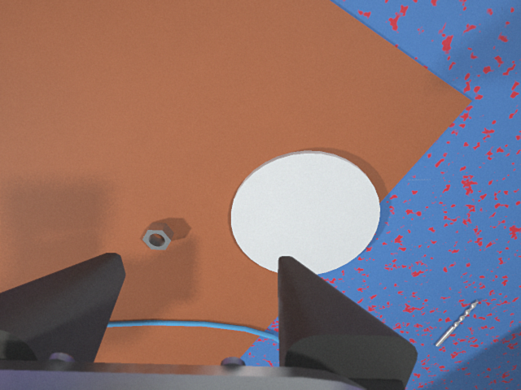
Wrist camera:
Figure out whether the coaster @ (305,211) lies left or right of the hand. Right
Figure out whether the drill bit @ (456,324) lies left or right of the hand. Right
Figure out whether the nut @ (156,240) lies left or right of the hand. Left
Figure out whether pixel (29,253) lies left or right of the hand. Left
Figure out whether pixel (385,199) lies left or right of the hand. Right
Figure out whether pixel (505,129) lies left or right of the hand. Right
